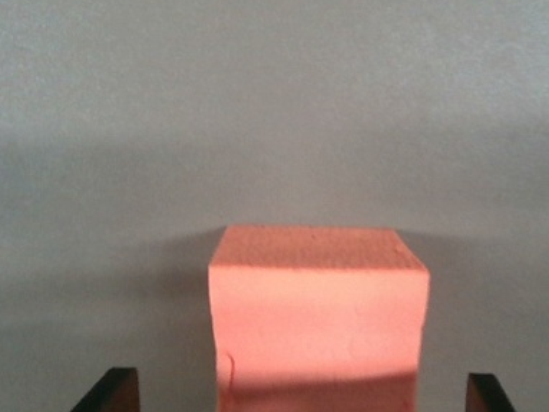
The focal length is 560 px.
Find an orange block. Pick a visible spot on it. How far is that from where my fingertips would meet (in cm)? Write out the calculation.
Where the fingertips would meet: at (303, 404), depth ≈ 16.4 cm
Orange block: at (320, 309), depth ≈ 14.2 cm
Forward = object depth - fingertip depth = 14.2 - 16.4 = -2.2 cm
Right of the fingertips ≈ 0.6 cm
Down from the fingertips ≈ -3.3 cm
Straight-line distance = sqrt(forward^2 + right^2 + down^2) = sqrt((-2.2)^2 + 0.6^2 + (-3.3)^2) = 4.0 cm
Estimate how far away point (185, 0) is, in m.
0.18
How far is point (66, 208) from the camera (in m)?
0.19
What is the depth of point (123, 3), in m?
0.18
